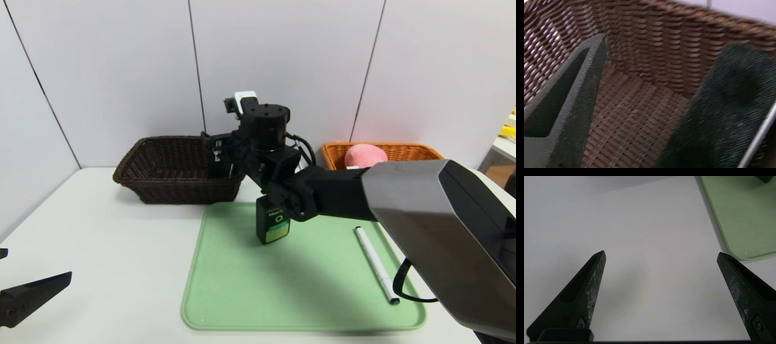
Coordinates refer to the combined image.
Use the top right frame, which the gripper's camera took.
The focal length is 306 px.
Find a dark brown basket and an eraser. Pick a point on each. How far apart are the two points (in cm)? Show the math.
Dark brown basket: at (659, 5), depth: about 28.5 cm
Eraser: at (725, 130), depth: about 22.2 cm
Offset across the image: about 11.4 cm
Depth offset = 28.5 - 22.2 = 6.3 cm
Distance = sqrt(offset across the image^2 + depth offset^2) = sqrt(11.4^2 + 6.3^2) = 13.0 cm
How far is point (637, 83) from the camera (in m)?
0.352
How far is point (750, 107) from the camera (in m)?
0.220
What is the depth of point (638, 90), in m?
0.343
